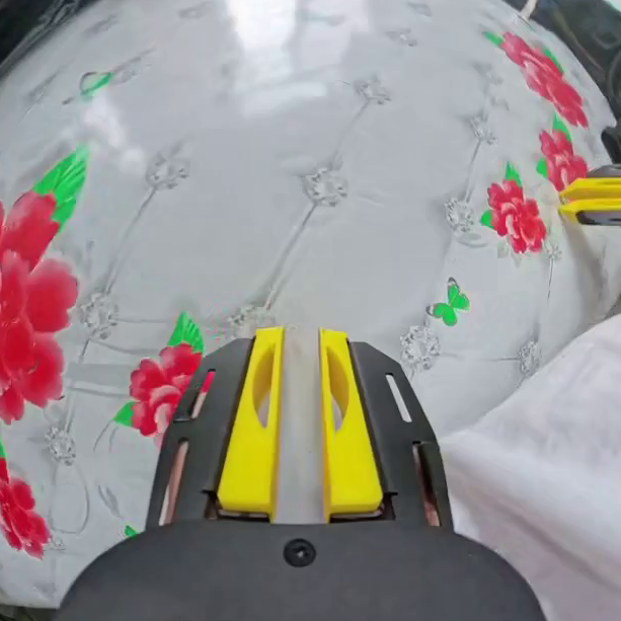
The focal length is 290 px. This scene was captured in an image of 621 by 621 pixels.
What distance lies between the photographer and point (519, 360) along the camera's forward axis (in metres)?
0.252

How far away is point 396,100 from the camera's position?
26.4cm

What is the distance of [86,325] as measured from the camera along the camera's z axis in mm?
210

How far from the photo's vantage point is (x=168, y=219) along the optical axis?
22.5 cm

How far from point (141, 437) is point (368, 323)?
225 mm

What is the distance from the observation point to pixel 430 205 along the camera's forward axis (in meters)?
0.258

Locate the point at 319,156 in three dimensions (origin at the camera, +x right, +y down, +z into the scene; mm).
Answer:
(9, -144, 246)

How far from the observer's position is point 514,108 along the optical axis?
29.2 centimetres

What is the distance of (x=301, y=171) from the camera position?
24.3cm

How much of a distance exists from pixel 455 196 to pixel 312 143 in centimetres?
15.3

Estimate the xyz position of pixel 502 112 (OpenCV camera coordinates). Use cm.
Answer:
(26.4, -27.7, 28.7)

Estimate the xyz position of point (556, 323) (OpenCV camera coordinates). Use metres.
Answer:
(0.291, 0.010, 0.262)

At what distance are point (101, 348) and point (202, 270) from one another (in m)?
0.117

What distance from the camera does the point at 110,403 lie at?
0.210 m

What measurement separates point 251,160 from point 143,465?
0.965 feet

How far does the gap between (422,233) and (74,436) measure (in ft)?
1.282

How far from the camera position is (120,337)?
0.704 feet

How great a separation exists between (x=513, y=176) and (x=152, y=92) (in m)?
0.422
